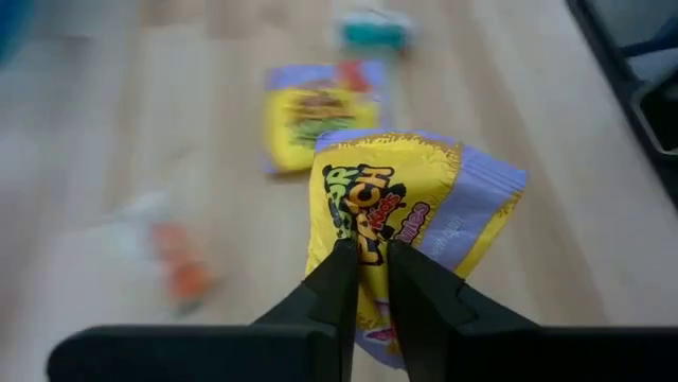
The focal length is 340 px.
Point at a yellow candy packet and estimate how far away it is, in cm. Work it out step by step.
Position in the image: (408, 187)
Edges: (312, 169), (466, 276)
Apparent size = sqrt((466 - 312)**2 + (276 - 169)**2) = 188 px
Actual size ~ 6.0 cm
Depth = focal length * actual size / apparent size = 340 * 6.0 / 188 = 10.9 cm
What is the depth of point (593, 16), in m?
0.251
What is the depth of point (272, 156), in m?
0.207
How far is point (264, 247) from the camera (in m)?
0.190
